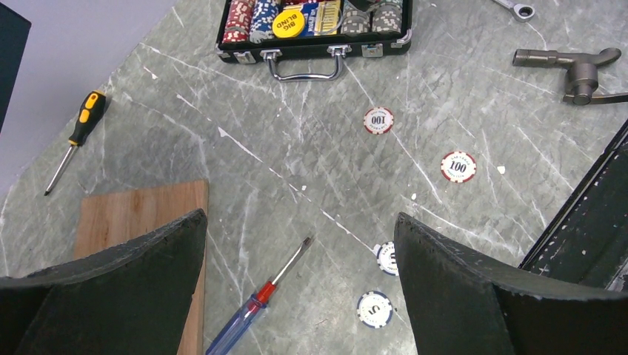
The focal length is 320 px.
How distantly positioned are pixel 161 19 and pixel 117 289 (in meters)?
0.669

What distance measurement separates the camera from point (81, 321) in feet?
0.224

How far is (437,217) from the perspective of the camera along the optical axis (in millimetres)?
382

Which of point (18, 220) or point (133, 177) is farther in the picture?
point (18, 220)

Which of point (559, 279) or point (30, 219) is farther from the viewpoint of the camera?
point (30, 219)

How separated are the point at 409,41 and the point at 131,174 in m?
0.470

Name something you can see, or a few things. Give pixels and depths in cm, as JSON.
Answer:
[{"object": "red-blue screwdriver", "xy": [259, 303], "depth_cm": 38.5}, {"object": "yellow disc", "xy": [287, 22], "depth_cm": 47.5}, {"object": "wooden board", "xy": [141, 214], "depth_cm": 47.3}]

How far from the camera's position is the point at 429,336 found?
103 mm

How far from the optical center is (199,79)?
1.766 feet

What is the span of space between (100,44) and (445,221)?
63.3 centimetres

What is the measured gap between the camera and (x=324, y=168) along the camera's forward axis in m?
0.436

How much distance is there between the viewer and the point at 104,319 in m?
0.076

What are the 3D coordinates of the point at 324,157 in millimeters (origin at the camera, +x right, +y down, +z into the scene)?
(16, -30, 440)

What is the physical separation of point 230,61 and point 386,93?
25.8 cm

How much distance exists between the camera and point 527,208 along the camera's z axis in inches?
14.19

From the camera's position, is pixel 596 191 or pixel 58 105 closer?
pixel 596 191

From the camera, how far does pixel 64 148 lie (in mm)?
572

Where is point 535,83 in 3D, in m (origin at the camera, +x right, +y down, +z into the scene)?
(0.279, -0.120, 0.398)
